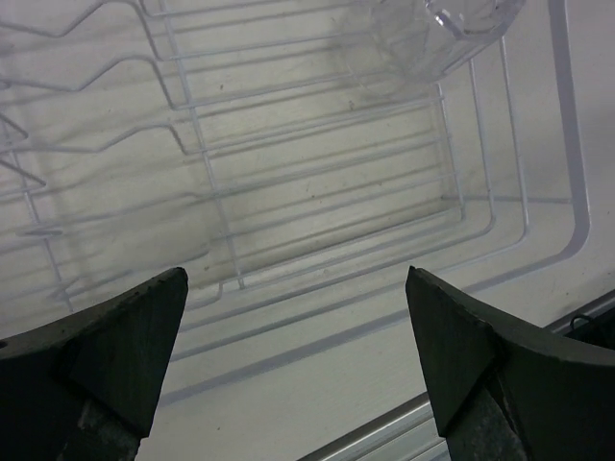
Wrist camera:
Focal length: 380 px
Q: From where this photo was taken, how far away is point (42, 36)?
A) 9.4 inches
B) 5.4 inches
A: A) 9.4 inches
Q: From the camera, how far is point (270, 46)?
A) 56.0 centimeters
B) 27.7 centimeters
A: B) 27.7 centimeters
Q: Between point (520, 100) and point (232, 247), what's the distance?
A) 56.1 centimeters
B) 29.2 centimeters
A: B) 29.2 centimeters
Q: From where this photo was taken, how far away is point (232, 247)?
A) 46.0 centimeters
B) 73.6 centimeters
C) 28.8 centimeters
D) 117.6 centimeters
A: C) 28.8 centimeters
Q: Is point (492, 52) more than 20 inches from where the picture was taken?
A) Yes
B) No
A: B) No
